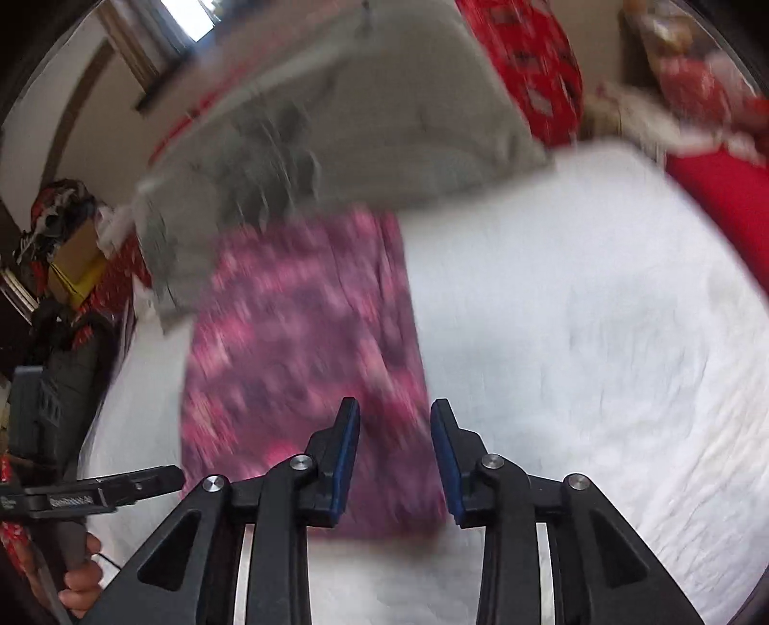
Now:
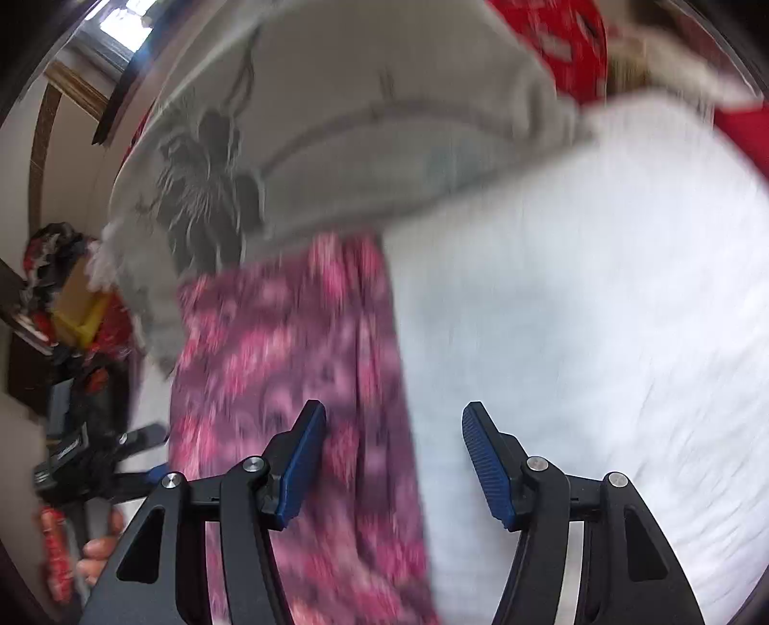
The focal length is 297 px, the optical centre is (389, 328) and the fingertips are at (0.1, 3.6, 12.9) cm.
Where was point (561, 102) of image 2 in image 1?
[534, 144]
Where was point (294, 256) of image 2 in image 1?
[330, 220]
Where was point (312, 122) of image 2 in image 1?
[366, 129]
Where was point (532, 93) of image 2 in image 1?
[512, 136]
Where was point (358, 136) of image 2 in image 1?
[395, 144]
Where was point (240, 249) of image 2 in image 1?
[285, 210]
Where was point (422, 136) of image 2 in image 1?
[436, 153]
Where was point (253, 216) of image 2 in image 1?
[304, 186]
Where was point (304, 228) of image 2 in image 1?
[343, 200]
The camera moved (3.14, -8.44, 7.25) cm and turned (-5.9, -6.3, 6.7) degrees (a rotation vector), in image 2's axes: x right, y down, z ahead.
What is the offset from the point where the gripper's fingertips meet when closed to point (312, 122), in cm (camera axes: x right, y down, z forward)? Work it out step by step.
In image 1: (366, 129)
Lens distortion: too large to triangulate
Estimated depth ≈ 16.2 cm
Right of the camera ≈ -5.3 cm
Down from the camera ≈ -14.1 cm
Offset = (right, down, depth) - fingertips = (-5.3, -14.1, 16.2) - (0.1, 3.6, 12.9) = (-5.4, -17.7, 3.3) cm
Between the fingers? no
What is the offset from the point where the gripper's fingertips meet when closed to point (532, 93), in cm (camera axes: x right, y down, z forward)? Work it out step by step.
In image 1: (512, 136)
Lens distortion: too large to triangulate
Estimated depth ≈ 14.2 cm
Right of the camera ≈ 10.2 cm
Down from the camera ≈ -16.8 cm
Offset = (right, down, depth) - fingertips = (10.2, -16.8, 14.2) - (0.1, 3.6, 12.9) = (10.1, -20.4, 1.3) cm
Between the fingers? no
